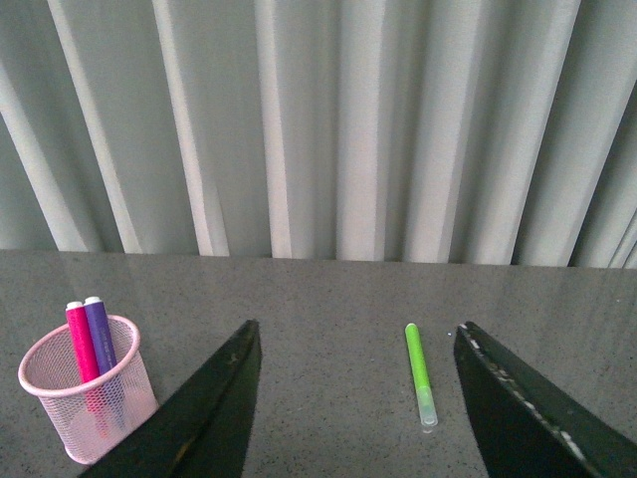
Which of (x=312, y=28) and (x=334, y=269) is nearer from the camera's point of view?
(x=312, y=28)

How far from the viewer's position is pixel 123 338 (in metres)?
0.36

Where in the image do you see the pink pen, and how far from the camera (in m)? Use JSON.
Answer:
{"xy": [79, 343], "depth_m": 0.339}

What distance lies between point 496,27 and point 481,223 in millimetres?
276

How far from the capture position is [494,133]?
56.3 cm

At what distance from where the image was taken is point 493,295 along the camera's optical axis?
562 millimetres

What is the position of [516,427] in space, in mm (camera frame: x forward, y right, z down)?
(72, 36, 34)

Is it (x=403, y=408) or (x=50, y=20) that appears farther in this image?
(x=50, y=20)

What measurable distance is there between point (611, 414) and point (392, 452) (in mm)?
223

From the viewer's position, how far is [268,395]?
41.0 centimetres

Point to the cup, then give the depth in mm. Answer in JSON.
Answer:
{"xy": [85, 402], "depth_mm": 304}

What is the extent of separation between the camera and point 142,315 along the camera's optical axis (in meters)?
0.53

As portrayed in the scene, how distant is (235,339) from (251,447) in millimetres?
318

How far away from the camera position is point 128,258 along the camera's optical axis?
26.07 inches

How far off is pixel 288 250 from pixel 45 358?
37.3 centimetres

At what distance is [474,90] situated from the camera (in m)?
0.51

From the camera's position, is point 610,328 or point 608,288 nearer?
point 610,328

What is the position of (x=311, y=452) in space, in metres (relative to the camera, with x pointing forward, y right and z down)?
(0.355, -0.007, 0.188)

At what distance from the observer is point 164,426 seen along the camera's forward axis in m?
0.07
